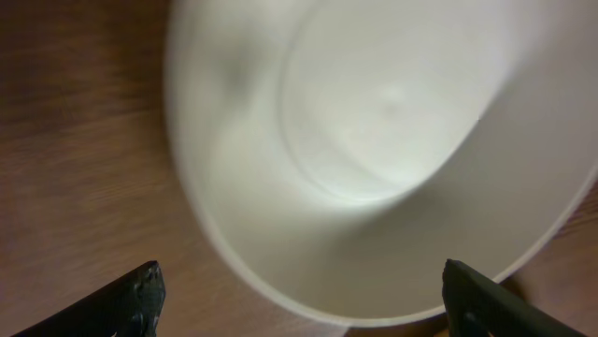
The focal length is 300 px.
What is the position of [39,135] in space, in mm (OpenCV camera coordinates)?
(-106, -13, 124)

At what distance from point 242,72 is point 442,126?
0.388 feet

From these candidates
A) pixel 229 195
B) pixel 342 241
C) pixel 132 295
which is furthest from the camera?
pixel 342 241

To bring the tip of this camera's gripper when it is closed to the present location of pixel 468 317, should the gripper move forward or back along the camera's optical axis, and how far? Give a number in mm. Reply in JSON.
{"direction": "back", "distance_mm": 20}

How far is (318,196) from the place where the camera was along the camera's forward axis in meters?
0.169

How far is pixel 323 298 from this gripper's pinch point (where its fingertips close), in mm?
55

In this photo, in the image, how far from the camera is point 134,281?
8.1 centimetres

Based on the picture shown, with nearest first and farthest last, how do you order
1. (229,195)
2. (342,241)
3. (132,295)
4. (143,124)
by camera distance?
(132,295) → (143,124) → (229,195) → (342,241)

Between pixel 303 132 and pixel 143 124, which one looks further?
pixel 303 132

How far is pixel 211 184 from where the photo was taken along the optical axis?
0.494 ft

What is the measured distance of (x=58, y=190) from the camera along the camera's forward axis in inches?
5.22

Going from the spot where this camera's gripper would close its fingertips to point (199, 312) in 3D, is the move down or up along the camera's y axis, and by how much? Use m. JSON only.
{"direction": "down", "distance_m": 0.047}

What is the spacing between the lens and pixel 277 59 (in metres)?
0.141

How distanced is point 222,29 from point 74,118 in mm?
73

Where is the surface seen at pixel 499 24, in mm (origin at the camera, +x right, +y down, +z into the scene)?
(107, -75, 158)

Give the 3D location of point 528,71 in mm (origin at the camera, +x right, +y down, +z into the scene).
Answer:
(126, -52, 163)

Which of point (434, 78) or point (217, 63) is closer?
point (217, 63)

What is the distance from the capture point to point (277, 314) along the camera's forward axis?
0.188m

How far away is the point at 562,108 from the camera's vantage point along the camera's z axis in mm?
153

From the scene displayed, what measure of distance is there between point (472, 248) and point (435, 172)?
0.156 ft

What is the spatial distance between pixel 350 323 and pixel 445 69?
14.0 cm

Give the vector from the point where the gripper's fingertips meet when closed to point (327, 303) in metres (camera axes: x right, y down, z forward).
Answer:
(0.015, 0.028, 0.045)

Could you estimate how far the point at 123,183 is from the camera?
13.9 cm

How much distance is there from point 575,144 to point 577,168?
0.012 meters

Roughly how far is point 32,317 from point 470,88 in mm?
259

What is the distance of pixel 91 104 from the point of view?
126mm

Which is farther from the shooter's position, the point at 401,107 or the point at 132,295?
the point at 401,107
